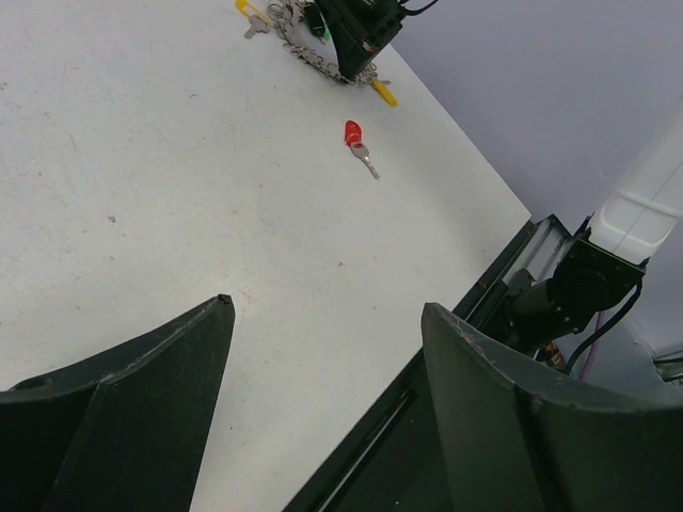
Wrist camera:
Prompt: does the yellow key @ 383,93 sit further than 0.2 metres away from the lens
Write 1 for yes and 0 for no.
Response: 1

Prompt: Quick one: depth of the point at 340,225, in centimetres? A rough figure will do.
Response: 41 centimetres.

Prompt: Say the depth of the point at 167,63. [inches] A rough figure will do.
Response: 15 inches.

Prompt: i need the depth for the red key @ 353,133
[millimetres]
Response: 497 millimetres.

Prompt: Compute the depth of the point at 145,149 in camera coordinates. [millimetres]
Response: 330 millimetres.

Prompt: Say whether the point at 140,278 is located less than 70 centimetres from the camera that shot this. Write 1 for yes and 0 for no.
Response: 1

